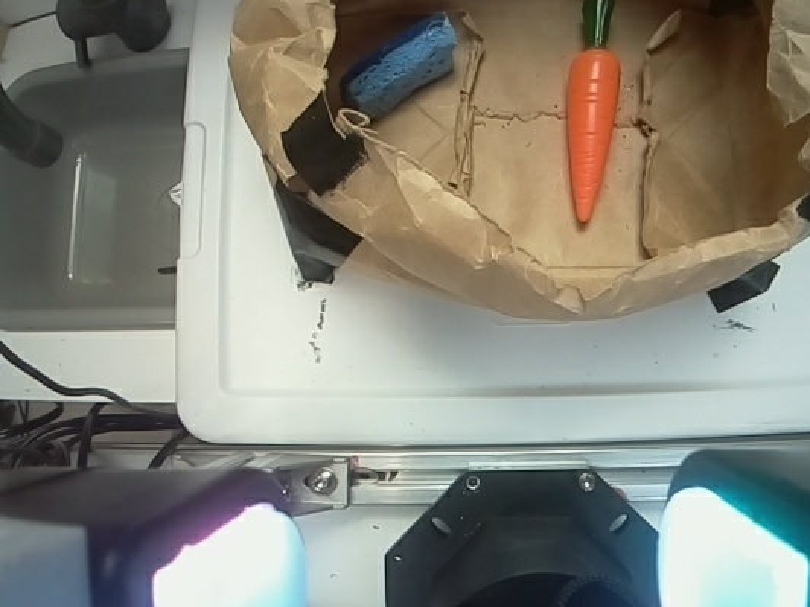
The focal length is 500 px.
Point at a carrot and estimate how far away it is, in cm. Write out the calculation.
Position in the image: (591, 116)
Edges: (566, 106), (616, 112)
Size in pixels = sqrt((616 - 566)**2 + (112 - 106)**2) = 50 px
True size ~ 2.7 cm
Depth = focal length * true size / size in pixels = 500 * 2.7 / 50 = 27.0 cm
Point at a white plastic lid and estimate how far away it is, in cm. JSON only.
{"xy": [518, 376], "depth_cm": 27.9}
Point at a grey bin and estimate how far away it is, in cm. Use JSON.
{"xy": [84, 192], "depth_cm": 32.0}
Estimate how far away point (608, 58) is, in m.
0.27
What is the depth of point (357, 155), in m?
0.17
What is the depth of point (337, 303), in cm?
28.5
